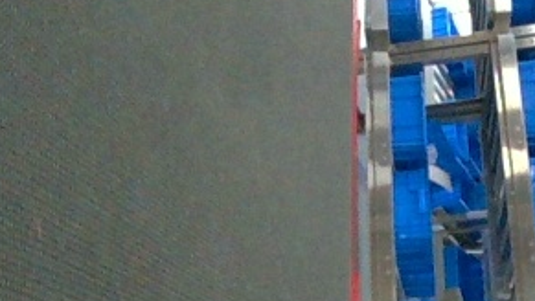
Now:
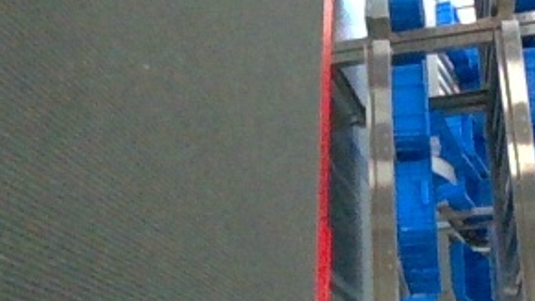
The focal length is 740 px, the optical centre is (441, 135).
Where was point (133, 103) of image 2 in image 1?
[229, 190]
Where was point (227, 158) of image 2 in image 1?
[287, 220]
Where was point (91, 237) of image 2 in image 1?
out of view
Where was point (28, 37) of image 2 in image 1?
[170, 156]
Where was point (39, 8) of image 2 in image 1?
[175, 132]
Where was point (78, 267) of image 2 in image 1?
out of view
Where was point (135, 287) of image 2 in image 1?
out of view
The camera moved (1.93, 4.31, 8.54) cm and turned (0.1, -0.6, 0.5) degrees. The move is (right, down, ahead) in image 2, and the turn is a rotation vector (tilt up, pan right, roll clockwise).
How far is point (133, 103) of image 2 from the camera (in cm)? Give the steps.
Match in image 1: (229, 190)
Lens distortion: small
Corrected for the turn = (229, 190) rotated by (-0.1, 0.6, -0.5) degrees = (238, 193)
Parallax in x = 238 - 133 = 105 px
Pixels from centre = 238 - 441 = -203 px
Depth = (focal length * move right - pixels from centre * move ahead) / parallax = (740 * 1.93 - (-203) * 8.54) / 105 = (1428.2 - (-1733.62)) / 105 = 3161.82 / 105 = 30.1 cm
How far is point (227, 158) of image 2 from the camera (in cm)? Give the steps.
Match in image 1: (287, 220)
Lens distortion: small
Corrected for the turn = (287, 220) rotated by (-0.1, 0.6, -0.5) degrees = (296, 222)
Parallax in x = 296 - 227 = 69 px
Pixels from centre = 296 - 441 = -145 px
Depth = (focal length * move right - pixels from centre * move ahead) / parallax = (740 * 1.93 - (-145) * 8.54) / 69 = (1428.2 - (-1238.3)) / 69 = 2666.5 / 69 = 38.6 cm
